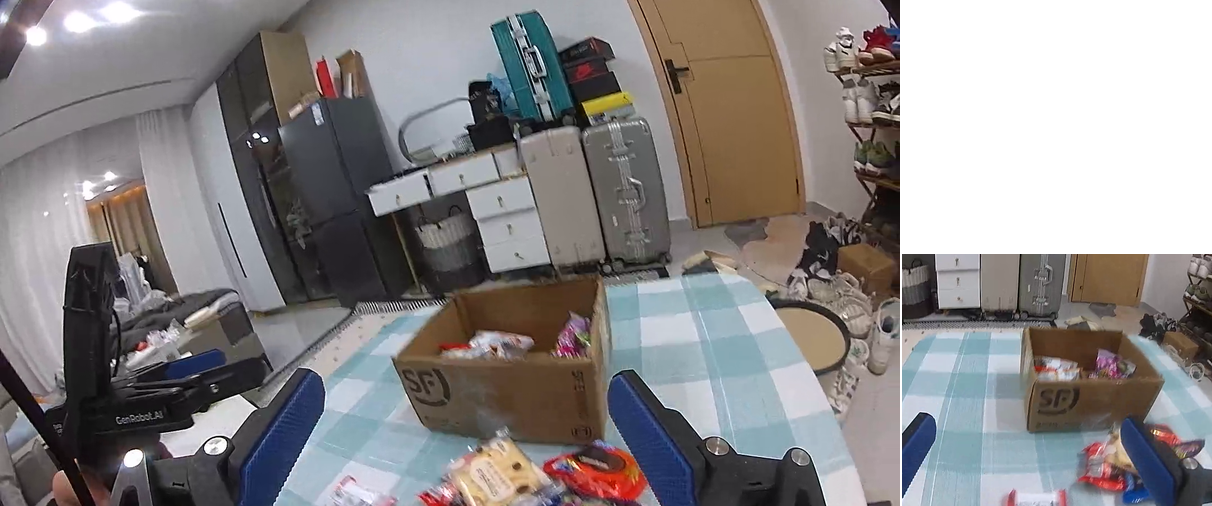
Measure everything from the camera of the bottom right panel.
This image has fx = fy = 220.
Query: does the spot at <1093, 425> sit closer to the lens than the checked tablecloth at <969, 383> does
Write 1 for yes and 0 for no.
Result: 1
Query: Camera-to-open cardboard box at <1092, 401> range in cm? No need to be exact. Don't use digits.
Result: Thirty-two centimetres
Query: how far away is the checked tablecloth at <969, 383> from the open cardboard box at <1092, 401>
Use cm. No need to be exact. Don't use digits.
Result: Twenty-four centimetres
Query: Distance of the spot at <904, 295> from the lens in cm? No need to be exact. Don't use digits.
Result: One hundred thirty-nine centimetres
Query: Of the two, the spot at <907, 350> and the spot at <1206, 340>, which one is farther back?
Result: The spot at <1206, 340>
